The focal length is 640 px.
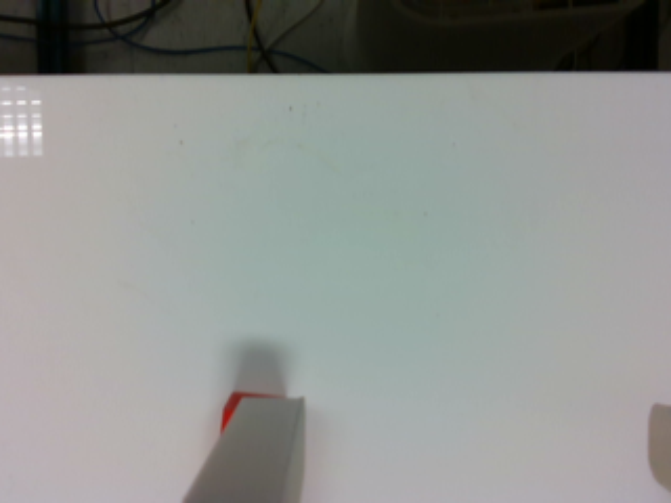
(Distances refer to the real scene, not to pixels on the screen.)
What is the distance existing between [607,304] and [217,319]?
0.658 ft

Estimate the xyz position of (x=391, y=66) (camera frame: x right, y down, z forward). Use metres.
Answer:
(0.087, -0.296, 1.036)

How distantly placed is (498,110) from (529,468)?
7.33 inches

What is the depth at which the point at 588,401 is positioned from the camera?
33.5 centimetres

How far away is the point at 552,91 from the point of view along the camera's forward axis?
1.077ft

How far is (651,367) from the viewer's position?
334 mm

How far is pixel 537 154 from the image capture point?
1.078 feet

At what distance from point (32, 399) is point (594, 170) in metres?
0.311

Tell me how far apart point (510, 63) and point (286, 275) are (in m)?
0.817

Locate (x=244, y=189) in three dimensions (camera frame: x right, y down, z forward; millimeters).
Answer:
(-47, -31, 329)

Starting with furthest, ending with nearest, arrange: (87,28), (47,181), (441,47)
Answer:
1. (87,28)
2. (441,47)
3. (47,181)

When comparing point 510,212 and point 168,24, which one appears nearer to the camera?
point 510,212

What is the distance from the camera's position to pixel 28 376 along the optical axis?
1.095 ft

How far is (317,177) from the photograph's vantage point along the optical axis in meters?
0.329

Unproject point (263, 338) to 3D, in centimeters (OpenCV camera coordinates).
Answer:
(-3.8, 4.6, 33.3)

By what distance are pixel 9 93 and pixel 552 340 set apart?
0.994 ft

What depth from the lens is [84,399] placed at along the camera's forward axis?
335 millimetres

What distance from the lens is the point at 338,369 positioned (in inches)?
13.15

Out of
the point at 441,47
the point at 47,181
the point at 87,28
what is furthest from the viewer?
the point at 87,28

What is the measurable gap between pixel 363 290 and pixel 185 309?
92mm

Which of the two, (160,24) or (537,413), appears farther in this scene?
(160,24)

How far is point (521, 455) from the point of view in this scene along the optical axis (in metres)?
0.337
